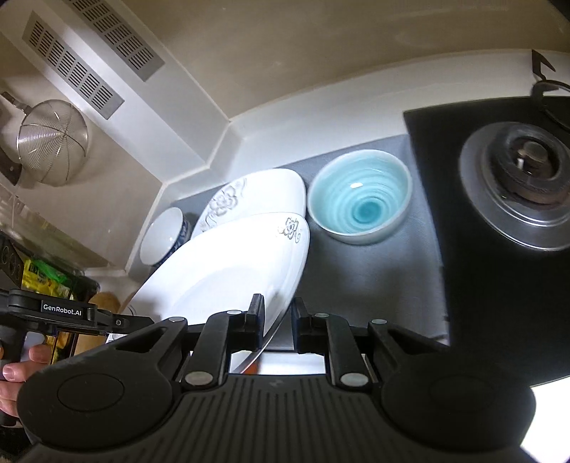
What's nearer the camera in this picture, the spot at pixel column 429, row 146 or the spot at pixel column 294, row 35?
The spot at pixel column 429, row 146.

Which is nearer to us in this shot, the spot at pixel column 379, row 94 or the spot at pixel column 362, row 209?
The spot at pixel column 362, row 209.

Depth reading at the spot at pixel column 165, row 38? No need to be exact. Say it as you would aloud.
Three hundred ninety millimetres.

Compared with the spot at pixel column 341, row 201, is the spot at pixel column 212, row 103 closer to the camera? Write 1 for yes and 0 for no.
0

